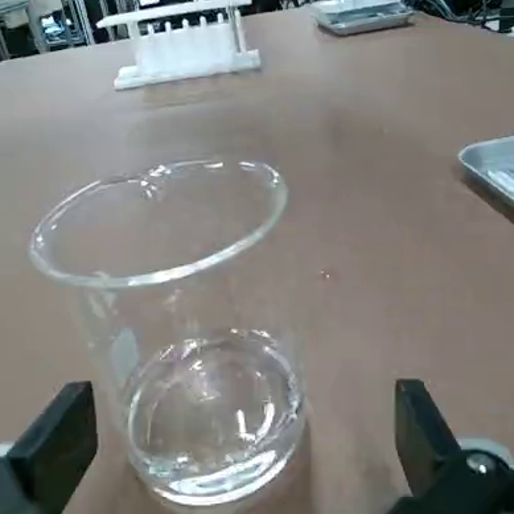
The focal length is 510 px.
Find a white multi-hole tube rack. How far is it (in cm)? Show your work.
Pixel: (201, 49)
Endpoints: (173, 6), (184, 79)
Size in pixels = √((184 − 173)² + (79 − 6)²) = 74 px
Actual size ≈ 10.4 cm
Depth = focal length × actual size / size in pixels = 510 × 10.4 / 74 = 71.7 cm
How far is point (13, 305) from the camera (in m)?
0.295
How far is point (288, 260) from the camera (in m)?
0.298
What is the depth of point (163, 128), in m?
0.560
